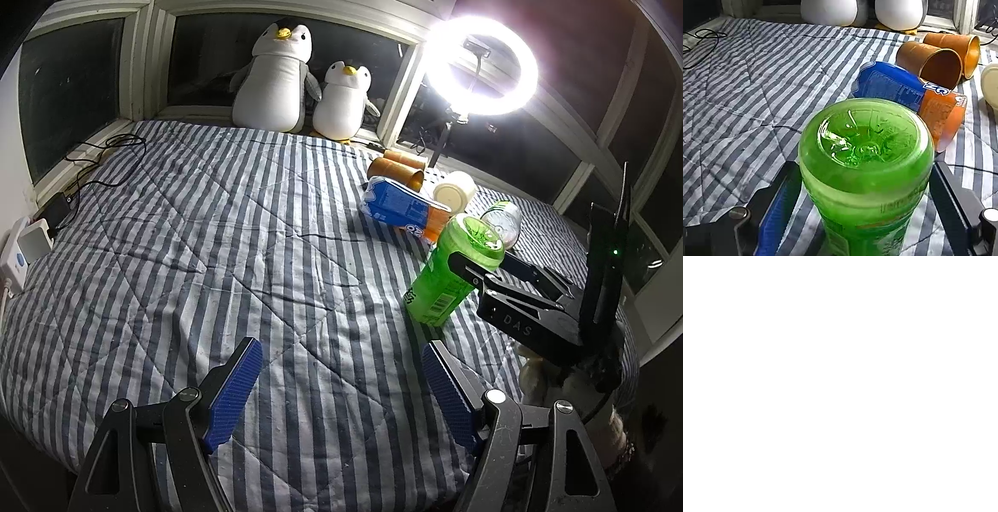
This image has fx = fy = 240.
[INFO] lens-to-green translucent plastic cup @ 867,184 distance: 9.7 centimeters
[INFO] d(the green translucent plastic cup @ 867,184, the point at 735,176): 20.2 centimeters
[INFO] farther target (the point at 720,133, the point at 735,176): the point at 720,133
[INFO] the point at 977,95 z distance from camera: 32.6 centimeters
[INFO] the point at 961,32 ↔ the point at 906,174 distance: 58.2 centimeters
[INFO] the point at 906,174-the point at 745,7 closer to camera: the point at 906,174
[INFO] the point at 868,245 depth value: 13.5 centimeters
